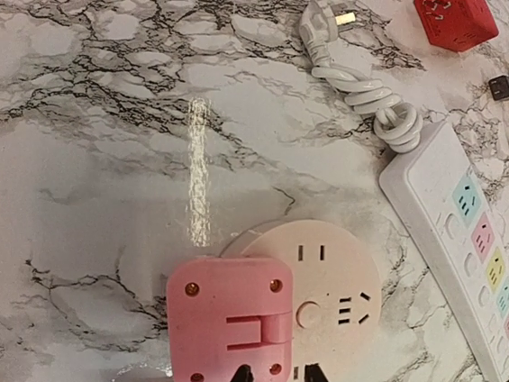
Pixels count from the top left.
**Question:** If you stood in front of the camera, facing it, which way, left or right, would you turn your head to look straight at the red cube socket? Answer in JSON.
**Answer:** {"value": "left"}

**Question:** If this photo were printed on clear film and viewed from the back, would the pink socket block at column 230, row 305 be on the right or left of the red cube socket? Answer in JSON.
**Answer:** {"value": "right"}

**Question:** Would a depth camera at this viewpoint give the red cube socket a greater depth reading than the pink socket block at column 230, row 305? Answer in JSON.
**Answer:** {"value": "yes"}

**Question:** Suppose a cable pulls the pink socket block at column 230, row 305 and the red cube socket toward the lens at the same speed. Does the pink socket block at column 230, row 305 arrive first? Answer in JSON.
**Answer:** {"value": "yes"}

